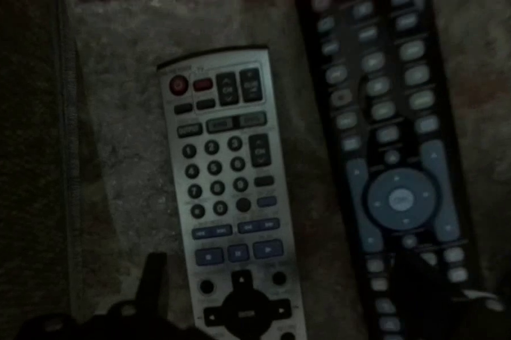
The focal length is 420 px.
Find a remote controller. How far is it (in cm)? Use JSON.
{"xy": [218, 94], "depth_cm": 17.7}
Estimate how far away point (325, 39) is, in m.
0.171
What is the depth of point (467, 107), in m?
0.195
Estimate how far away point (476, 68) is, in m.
0.192
